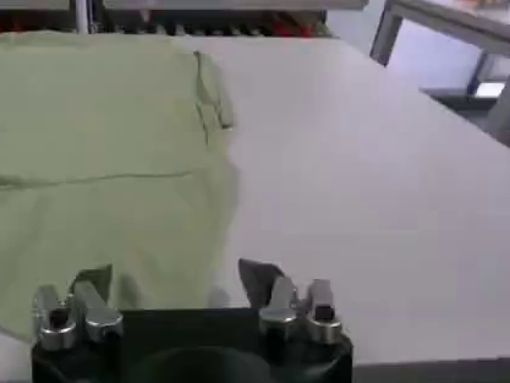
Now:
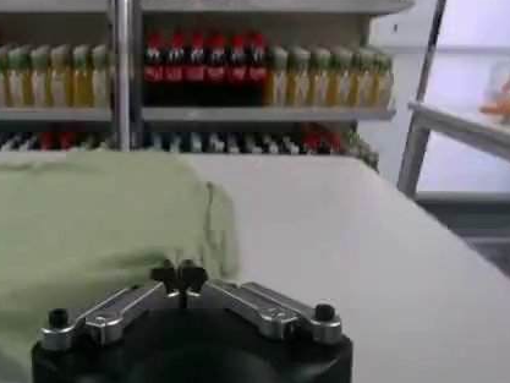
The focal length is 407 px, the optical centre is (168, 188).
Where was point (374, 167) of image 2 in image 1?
hidden
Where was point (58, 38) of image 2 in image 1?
out of view
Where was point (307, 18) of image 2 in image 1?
out of view
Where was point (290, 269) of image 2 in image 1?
[288, 142]
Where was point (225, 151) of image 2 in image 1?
hidden
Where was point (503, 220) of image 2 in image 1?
hidden
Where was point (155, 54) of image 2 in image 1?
out of view
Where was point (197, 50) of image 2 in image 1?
out of view
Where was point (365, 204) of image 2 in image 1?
[352, 83]
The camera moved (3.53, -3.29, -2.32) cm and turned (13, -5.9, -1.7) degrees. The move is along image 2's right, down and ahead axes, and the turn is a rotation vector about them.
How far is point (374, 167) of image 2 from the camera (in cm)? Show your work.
In image 1: hidden, so can't triangulate
Depth by eye ~ 148.2 cm
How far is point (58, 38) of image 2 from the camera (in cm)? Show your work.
In image 1: out of view, so can't triangulate
Depth by eye ~ 162.9 cm
